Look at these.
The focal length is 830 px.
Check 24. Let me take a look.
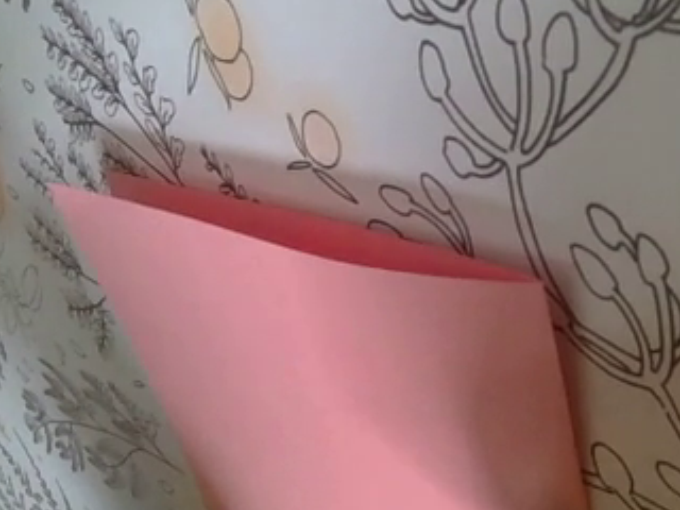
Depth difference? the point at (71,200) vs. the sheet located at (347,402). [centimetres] Approximately 3.9 centimetres.
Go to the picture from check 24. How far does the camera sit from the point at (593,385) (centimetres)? Approximately 7.6 centimetres.
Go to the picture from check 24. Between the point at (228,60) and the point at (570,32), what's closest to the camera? The point at (570,32).
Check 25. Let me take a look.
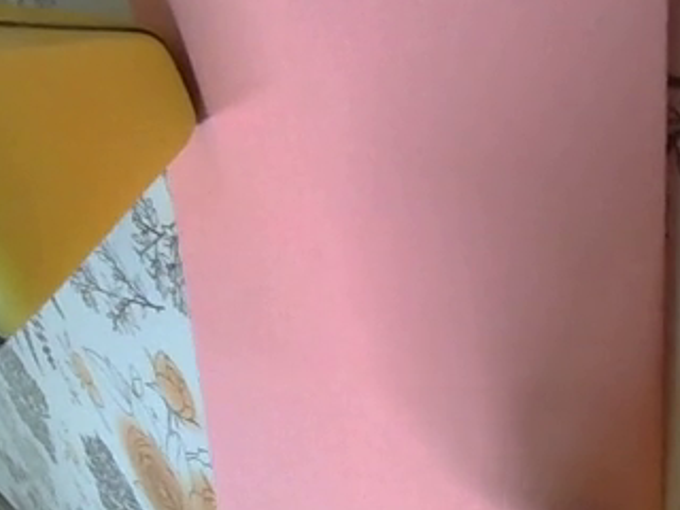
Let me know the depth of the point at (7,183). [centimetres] Approximately 10.0 centimetres.
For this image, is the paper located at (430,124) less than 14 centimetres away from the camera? Yes.
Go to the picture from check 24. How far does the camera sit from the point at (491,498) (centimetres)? Approximately 9.4 centimetres.
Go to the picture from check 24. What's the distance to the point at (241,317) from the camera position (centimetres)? Approximately 12.5 centimetres.
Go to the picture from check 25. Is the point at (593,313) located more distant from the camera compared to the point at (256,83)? No.
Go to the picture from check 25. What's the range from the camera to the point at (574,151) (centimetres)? Approximately 6.7 centimetres.
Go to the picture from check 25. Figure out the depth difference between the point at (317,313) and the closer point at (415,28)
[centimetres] Approximately 3.6 centimetres.
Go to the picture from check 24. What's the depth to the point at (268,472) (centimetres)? Approximately 14.1 centimetres.
